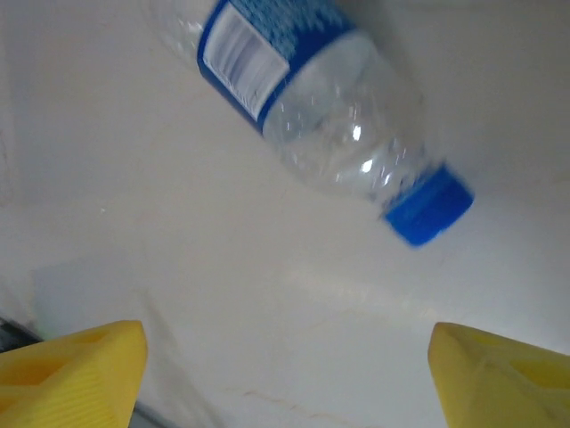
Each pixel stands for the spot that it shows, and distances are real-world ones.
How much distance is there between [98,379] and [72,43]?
0.28 metres

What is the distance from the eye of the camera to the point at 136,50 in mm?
228

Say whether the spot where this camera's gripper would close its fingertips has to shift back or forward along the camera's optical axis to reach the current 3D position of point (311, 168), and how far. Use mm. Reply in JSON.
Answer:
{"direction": "forward", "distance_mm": 34}

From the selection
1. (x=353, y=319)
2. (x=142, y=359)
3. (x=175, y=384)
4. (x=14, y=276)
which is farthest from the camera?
(x=14, y=276)

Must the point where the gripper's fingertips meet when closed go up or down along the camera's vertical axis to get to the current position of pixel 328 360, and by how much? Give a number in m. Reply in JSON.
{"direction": "down", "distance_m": 0.047}

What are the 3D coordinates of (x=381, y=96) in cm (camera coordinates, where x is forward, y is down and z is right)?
(11.7, -3.9, 3.3)

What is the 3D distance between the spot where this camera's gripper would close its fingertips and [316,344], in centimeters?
10.8

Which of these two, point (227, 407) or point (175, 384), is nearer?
point (227, 407)

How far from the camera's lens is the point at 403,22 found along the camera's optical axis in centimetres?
14.4

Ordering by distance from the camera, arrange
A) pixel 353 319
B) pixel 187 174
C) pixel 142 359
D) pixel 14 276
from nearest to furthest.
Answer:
pixel 142 359, pixel 353 319, pixel 187 174, pixel 14 276

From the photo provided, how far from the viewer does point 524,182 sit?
0.13 meters

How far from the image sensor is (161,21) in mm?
212

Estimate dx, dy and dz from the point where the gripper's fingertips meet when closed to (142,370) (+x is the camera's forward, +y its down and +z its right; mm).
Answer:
(0, 9, -40)

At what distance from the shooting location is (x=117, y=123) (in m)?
0.25

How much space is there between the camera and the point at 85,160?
27.8cm

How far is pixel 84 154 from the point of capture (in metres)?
0.28

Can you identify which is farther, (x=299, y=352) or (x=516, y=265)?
(x=299, y=352)

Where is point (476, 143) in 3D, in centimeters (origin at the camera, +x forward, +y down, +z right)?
(13.8, -2.8, 7.7)

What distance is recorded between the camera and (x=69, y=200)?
0.30 m

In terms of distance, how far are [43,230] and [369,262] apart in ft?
1.05

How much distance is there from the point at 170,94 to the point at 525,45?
0.18 m

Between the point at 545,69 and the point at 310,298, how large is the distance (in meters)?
0.14

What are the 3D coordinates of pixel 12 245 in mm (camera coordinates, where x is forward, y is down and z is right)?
(376, 34, -294)

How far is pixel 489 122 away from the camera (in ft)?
0.44

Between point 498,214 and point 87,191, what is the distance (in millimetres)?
286

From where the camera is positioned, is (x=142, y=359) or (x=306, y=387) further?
(x=306, y=387)

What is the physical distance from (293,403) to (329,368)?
3.9 cm
